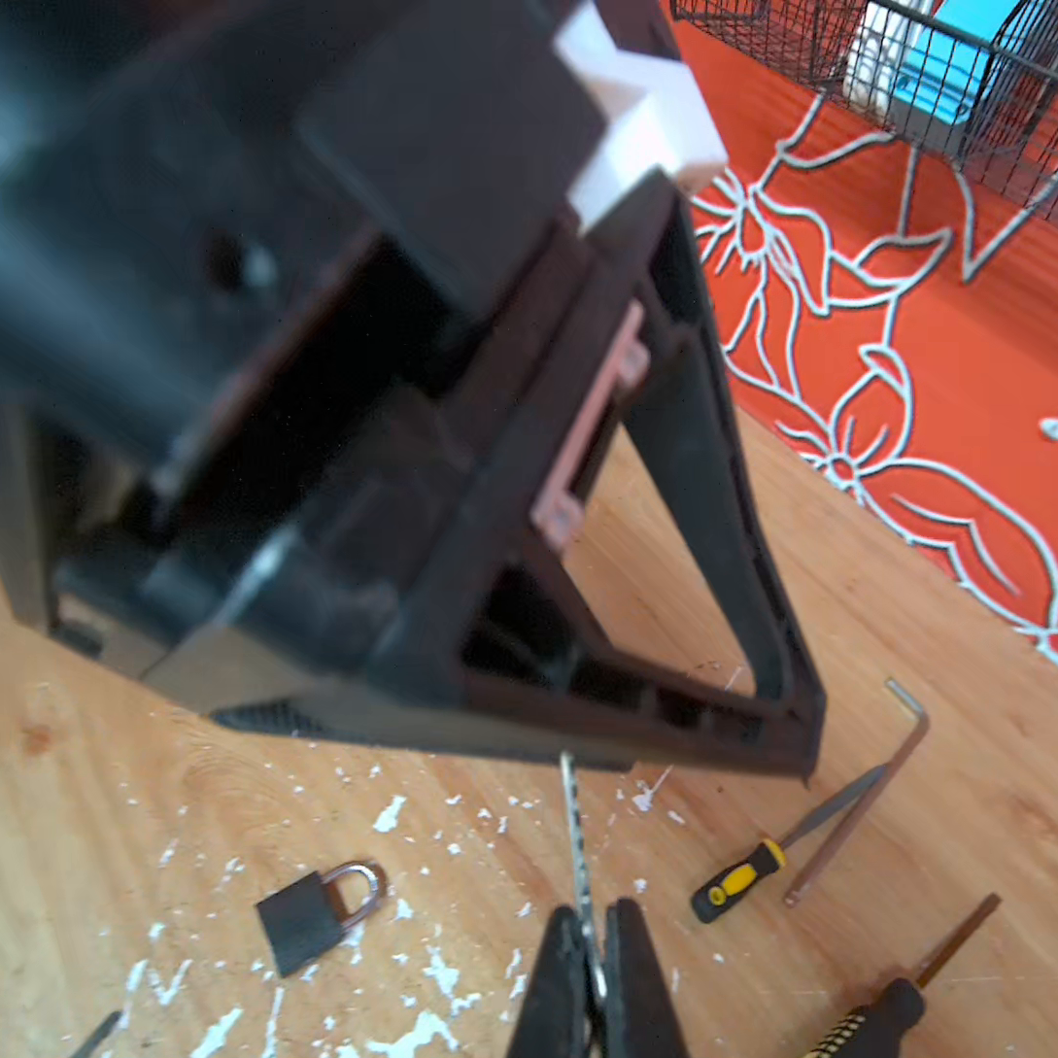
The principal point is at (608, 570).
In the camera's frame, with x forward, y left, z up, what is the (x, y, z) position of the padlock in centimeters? 29.5, 13.2, -15.1
